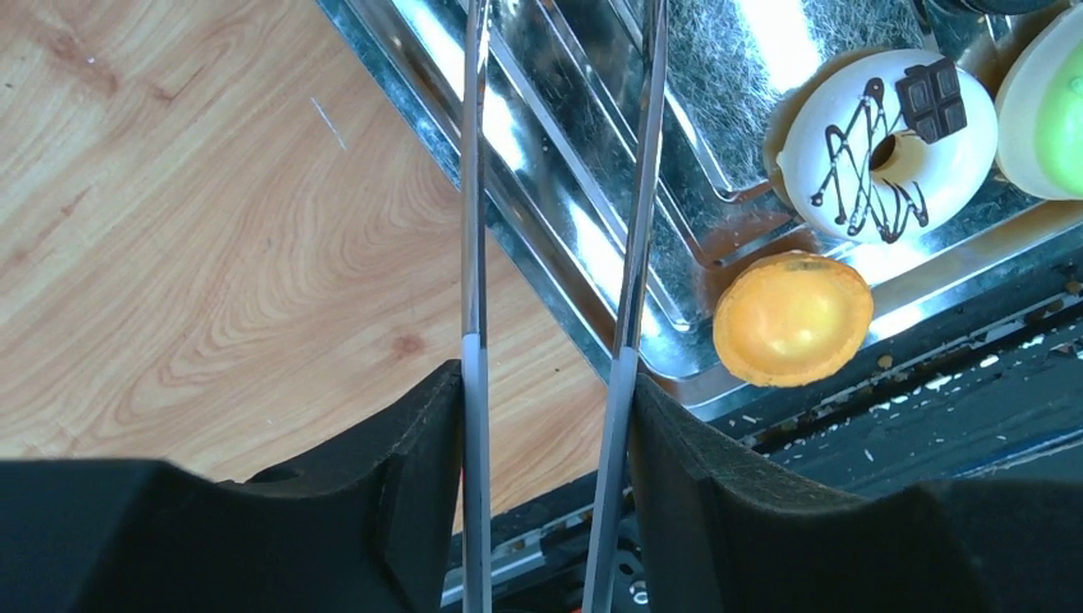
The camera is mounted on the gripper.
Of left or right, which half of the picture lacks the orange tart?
left
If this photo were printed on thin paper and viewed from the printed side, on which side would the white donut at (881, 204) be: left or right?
right
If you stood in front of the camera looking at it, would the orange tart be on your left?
yes
